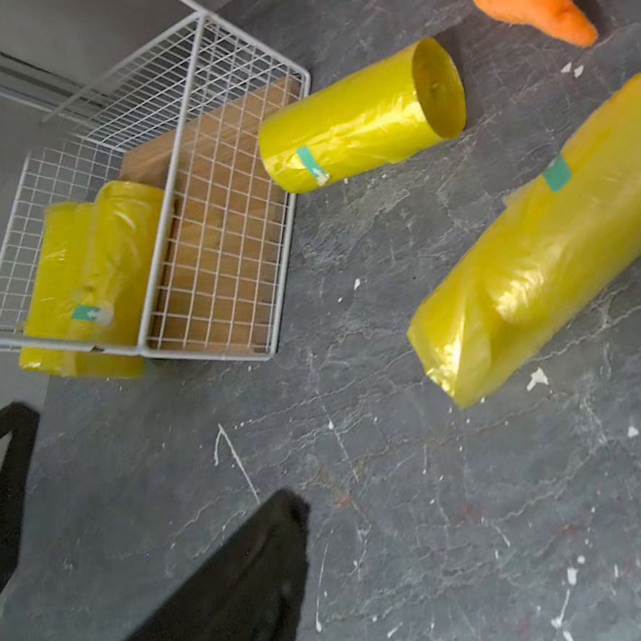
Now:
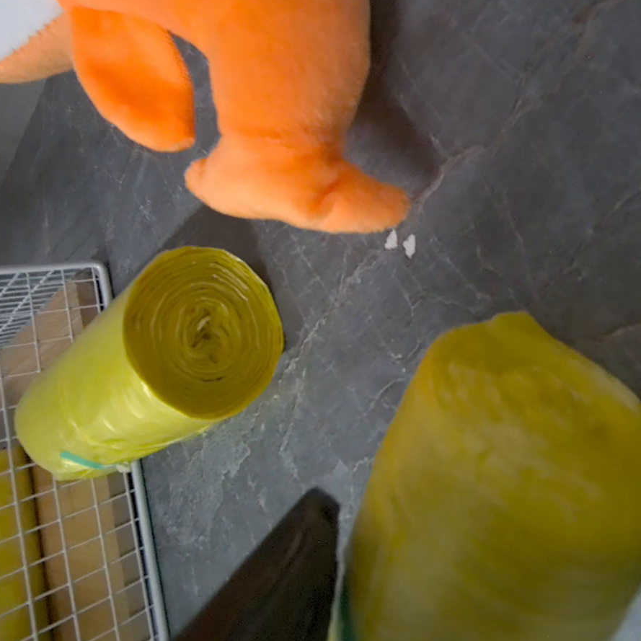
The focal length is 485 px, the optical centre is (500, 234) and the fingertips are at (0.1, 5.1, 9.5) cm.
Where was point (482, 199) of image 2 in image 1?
[633, 49]
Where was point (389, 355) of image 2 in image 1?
[544, 130]
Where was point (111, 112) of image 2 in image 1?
out of view
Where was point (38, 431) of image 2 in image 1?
[283, 137]
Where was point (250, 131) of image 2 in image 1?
out of view
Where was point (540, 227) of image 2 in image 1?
out of view
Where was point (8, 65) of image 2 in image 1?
out of view
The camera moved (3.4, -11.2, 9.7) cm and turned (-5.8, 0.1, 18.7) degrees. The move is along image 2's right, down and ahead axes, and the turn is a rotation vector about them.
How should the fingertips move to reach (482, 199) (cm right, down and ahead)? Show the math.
In image 1: (633, 49)
Lens distortion: small, but non-square pixels can throw off triangulation
Depth ≈ 12.2 cm
Right of the camera = (x - centre x) * depth / focal length = (482 - 500) * 12.2 / 485 = -0.5 cm
Down from the camera = (y - centre y) * depth / focal length = (199 - 234) * 12.2 / 485 = -0.9 cm
Offset = (right, down, depth) - fingertips = (-0.5, -0.9, 12.2) - (0.1, 5.1, 9.5) = (-0.6, -6.0, 2.7) cm
Would the fingertips close on that exact spot? no
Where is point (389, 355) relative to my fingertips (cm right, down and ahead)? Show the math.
In image 1: (544, 130)
Lens distortion: small
Without the rotation = (544, 130) rotated by (5.8, -0.1, -18.7) degrees = (500, 69)
Disparity in y = 69 - 355 = -286 px
Pixels from centre = 69 - 234 = -165 px
Depth = (focal length * move down - pixels from centre * move ahead) / disparity = (485 * (-11.2) - (-165) * 9.7) / (-286) = (-5432 - (-1600.5)) / (-286) = -3831.5 / (-286) = 13.4 cm
Right of the camera ≈ -3.1 cm
Down from the camera ≈ 3.1 cm
Offset = (right, down, depth) - fingertips = (-3.1, 3.1, 13.4) - (0.1, 5.1, 9.5) = (-3.2, -2.0, 3.9) cm
Would the fingertips close on that exact spot? no
